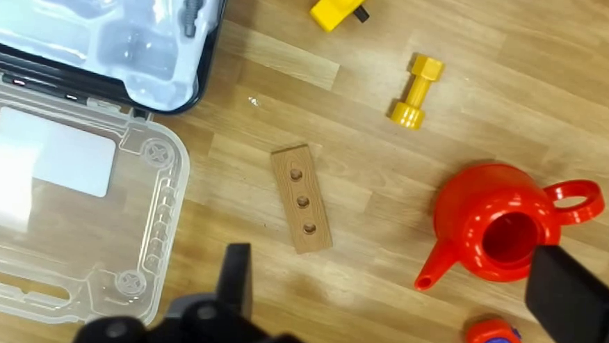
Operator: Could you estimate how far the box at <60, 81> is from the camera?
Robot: 47.1 cm
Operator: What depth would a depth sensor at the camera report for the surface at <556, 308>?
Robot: 14.2 cm
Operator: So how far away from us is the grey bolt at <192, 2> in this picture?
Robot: 44.9 cm
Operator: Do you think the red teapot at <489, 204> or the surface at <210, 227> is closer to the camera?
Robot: the red teapot at <489, 204>
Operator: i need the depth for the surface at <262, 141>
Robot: 52.6 cm
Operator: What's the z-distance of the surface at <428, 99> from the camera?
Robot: 51.1 cm
